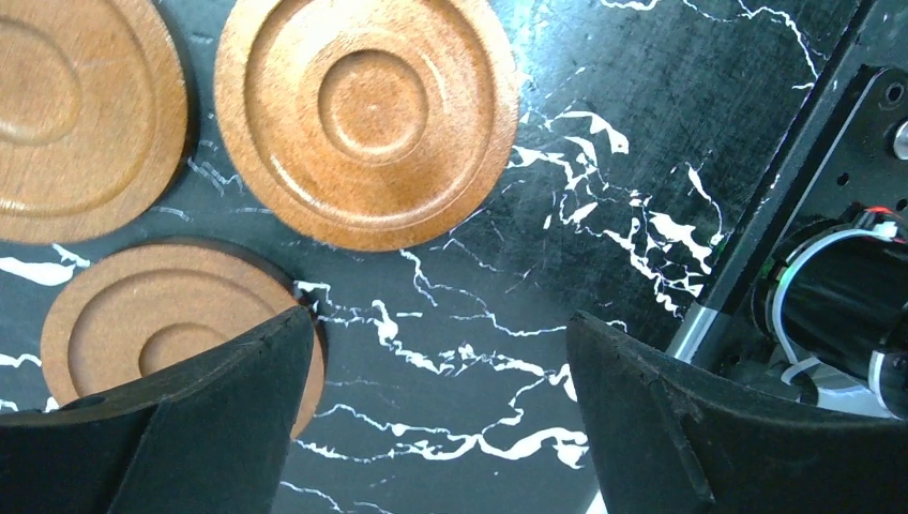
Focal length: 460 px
(1) Is it necessary for the smooth round brown saucer at (367, 85) to move right to become aligned with the motionless gripper? Reply YES or NO.
Solution: YES
(2) To get the smooth round brown saucer at (367, 85) over to the glossy round disc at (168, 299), would it have to go right or left in the image?
Solution: Left
(3) is the smooth round brown saucer at (367, 85) down or up from the glossy round disc in the photo? one word answer
Solution: Up
